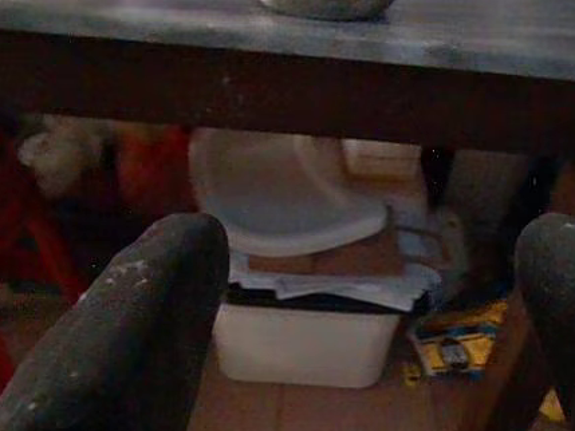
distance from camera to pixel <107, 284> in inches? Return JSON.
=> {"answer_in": 2.9}
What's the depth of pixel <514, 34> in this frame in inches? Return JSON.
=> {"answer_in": 16.8}
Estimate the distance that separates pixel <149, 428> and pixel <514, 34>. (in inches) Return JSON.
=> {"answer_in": 17.6}
